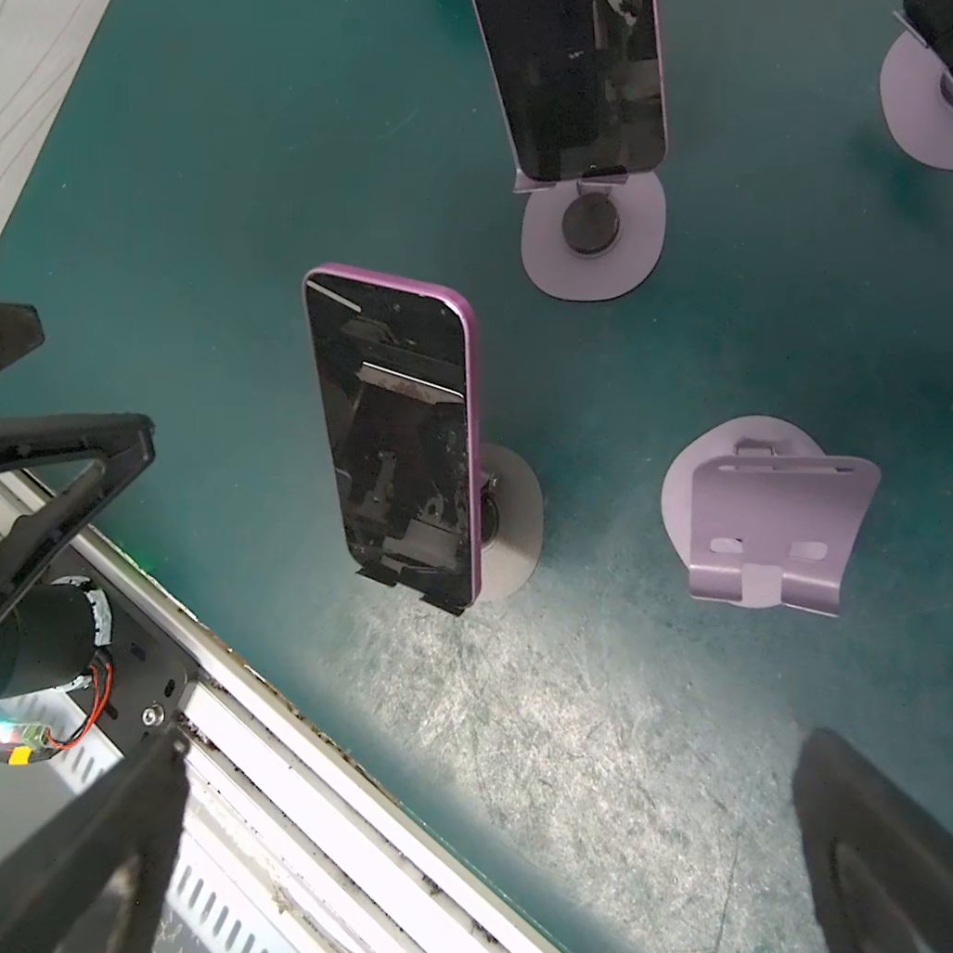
Give the two-axis move, ignoring depth, that centers the gripper on the phone seen at 394,328. Use inches.
left by 1.3, up by 0.5

Sideways move to line up with the purple stand seen at 766,503, please. Use inches.
right by 4.0

